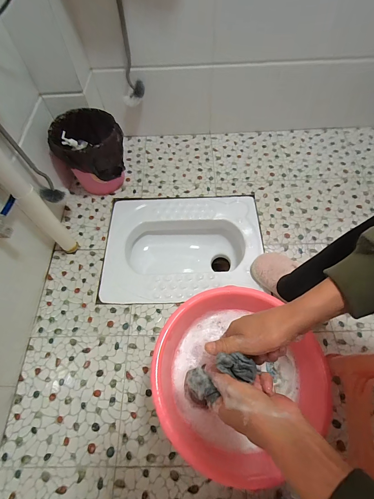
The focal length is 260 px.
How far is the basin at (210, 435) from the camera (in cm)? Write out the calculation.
Edge pixels: (240, 286), (240, 489)
Real size: about 38.8 cm
Size in the image = 489 - 286 = 203 px
Depth = focal length * real size / size in the image = 260 * 38.8 / 203 = 49.7 cm
